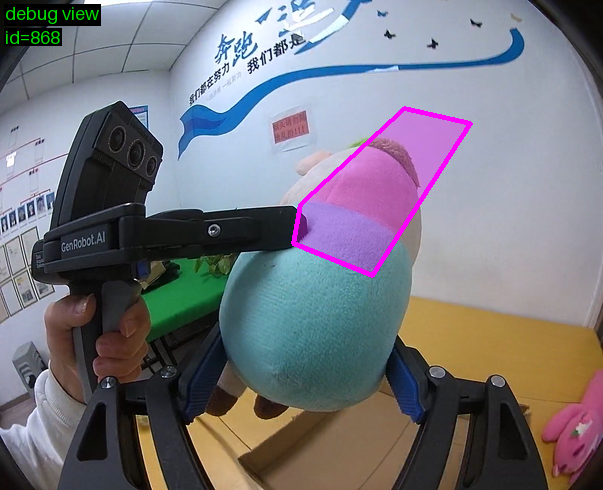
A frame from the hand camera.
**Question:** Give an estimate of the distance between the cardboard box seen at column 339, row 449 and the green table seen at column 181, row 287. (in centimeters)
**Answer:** Approx. 128.7 centimeters

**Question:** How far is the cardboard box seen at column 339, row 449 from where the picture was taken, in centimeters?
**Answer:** Approx. 33.3 centimeters

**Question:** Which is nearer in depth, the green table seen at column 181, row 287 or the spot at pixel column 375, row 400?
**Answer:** The spot at pixel column 375, row 400

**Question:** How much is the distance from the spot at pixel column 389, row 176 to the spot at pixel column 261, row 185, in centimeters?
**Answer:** Approx. 119.0 centimeters

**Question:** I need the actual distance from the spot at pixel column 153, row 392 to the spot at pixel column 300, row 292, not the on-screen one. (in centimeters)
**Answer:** Approx. 7.0 centimeters

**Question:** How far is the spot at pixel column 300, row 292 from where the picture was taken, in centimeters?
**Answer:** Approx. 8.6 centimeters

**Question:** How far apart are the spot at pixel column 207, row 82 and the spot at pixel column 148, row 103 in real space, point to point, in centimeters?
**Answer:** Approx. 84.2 centimeters

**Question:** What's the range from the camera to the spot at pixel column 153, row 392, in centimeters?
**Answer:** Approx. 6.2 centimeters

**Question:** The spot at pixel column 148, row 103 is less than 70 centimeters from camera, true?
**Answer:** No

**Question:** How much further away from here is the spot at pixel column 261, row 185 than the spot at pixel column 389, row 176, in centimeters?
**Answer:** Approx. 110.0 centimeters

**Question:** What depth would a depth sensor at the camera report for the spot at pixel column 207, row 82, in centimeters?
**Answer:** Approx. 124.1 centimeters

